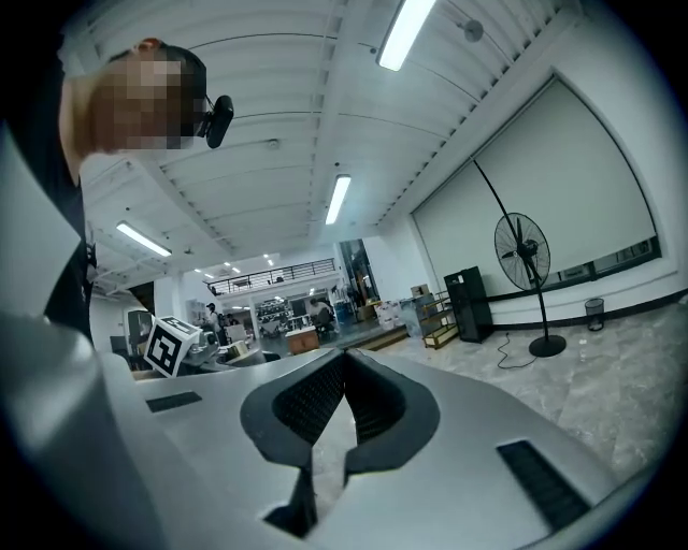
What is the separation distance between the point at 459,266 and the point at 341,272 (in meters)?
3.108

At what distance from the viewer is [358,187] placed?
264.1 cm

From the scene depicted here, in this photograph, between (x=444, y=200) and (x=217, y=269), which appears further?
(x=217, y=269)

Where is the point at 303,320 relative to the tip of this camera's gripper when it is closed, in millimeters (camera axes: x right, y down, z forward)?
(-1102, 1281, 4066)

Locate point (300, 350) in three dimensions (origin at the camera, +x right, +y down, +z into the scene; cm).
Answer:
(-91.2, 163.5, 306.0)

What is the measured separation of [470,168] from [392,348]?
340.9 cm

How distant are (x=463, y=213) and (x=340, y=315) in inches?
167.26

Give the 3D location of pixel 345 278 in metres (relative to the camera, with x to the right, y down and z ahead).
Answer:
(0.017, 0.228, 4.774)

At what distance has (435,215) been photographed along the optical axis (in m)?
2.839

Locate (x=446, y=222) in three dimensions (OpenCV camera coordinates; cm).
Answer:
(188.3, -89.4, 265.4)

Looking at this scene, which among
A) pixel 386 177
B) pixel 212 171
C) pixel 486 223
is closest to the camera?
pixel 212 171

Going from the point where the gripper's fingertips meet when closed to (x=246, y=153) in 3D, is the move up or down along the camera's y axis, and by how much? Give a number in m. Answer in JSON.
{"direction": "up", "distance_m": 1.373}

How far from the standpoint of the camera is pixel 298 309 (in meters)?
4.315

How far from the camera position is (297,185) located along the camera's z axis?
220.7 centimetres

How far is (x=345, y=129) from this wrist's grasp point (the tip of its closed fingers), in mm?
2164

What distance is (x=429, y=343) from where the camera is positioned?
2330mm

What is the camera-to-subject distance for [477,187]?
1.896 m

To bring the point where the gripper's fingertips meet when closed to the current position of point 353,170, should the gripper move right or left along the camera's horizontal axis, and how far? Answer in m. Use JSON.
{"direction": "right", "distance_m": 0.129}

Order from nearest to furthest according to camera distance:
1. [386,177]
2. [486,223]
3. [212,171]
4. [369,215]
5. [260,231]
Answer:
[212,171] < [486,223] < [386,177] < [260,231] < [369,215]

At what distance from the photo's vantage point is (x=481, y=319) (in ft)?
6.091

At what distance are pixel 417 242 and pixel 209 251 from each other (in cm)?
457.5

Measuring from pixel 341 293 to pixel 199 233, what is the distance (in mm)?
3821

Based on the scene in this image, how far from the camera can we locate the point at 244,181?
177.8 cm

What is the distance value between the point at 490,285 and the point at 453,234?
1090mm

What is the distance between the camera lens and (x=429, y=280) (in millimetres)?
3141

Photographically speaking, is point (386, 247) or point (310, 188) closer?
point (310, 188)
